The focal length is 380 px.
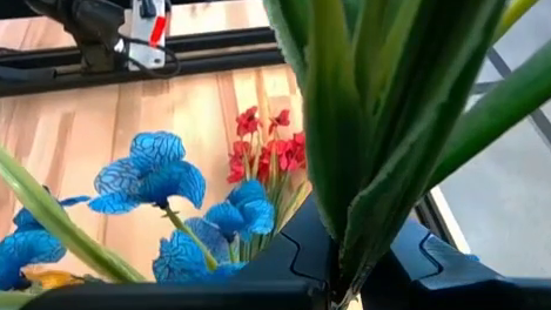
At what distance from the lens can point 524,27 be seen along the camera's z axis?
79.82 inches

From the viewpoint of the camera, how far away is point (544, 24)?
2048mm

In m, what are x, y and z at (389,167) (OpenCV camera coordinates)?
(0.022, 0.002, 0.071)

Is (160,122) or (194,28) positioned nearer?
(160,122)

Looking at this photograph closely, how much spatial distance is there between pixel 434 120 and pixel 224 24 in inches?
25.28

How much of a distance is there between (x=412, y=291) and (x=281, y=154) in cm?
40.1

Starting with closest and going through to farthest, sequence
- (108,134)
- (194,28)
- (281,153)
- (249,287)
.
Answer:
(249,287)
(281,153)
(108,134)
(194,28)

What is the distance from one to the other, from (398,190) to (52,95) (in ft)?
1.989

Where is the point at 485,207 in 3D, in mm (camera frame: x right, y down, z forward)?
(797, 199, 1385)

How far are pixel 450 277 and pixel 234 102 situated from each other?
512 mm

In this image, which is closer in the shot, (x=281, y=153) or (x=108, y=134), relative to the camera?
(x=281, y=153)

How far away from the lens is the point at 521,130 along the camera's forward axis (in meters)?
1.597

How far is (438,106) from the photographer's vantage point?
6.4 centimetres

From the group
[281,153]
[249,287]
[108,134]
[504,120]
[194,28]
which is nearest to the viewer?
[249,287]

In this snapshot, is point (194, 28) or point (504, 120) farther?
point (194, 28)

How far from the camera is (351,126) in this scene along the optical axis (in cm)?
7.4

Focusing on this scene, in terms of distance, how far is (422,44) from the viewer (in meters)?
0.060

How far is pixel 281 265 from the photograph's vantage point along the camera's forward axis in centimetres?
6.3

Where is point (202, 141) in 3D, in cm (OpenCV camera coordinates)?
(-9.4, -1.8, 51.3)

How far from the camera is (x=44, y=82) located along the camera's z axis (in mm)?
563

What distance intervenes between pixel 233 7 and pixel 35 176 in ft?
1.357

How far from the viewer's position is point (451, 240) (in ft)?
1.335

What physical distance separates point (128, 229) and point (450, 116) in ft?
1.421
